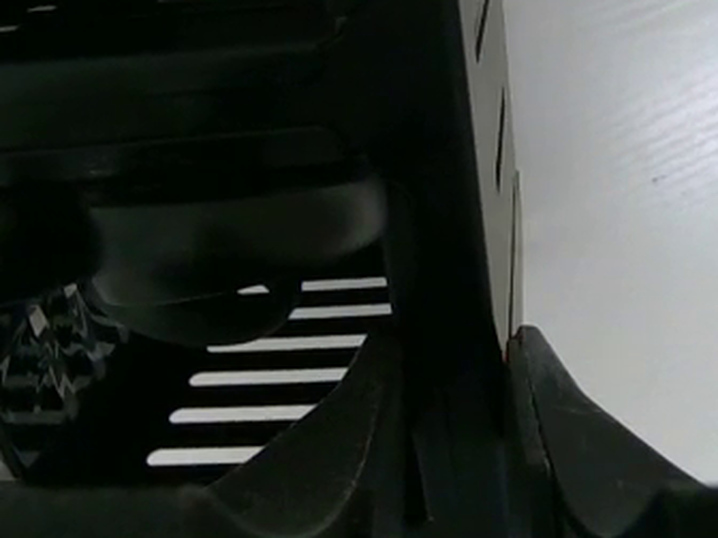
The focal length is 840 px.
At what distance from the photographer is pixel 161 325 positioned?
0.118m

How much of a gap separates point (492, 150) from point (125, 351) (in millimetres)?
91

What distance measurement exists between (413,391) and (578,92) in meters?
0.141

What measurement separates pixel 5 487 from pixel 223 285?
87mm

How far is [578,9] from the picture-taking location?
226mm

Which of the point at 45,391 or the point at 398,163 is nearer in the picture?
the point at 398,163

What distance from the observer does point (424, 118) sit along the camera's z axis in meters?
0.107

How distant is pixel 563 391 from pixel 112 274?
0.056m

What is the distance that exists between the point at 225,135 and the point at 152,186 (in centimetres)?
1.2

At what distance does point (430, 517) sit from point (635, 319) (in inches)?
6.29

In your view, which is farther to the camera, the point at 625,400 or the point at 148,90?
the point at 625,400

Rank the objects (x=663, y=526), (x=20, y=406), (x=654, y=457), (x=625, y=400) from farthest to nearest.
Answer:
1. (x=625, y=400)
2. (x=20, y=406)
3. (x=654, y=457)
4. (x=663, y=526)

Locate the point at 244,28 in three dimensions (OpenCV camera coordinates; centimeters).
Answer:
(-1.4, -3.1, 10.8)

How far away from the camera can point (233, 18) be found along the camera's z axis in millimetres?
112

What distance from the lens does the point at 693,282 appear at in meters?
0.267

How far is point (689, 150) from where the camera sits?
24.3cm

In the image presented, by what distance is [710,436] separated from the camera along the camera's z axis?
0.300 metres

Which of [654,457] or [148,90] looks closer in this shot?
[654,457]

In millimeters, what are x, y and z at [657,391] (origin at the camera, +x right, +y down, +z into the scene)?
(107, 44, 293)

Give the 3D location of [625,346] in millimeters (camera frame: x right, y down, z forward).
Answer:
(92, 27, 285)

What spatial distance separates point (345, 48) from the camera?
10.3cm

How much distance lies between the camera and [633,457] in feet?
0.275

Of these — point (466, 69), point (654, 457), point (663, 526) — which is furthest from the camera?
point (466, 69)
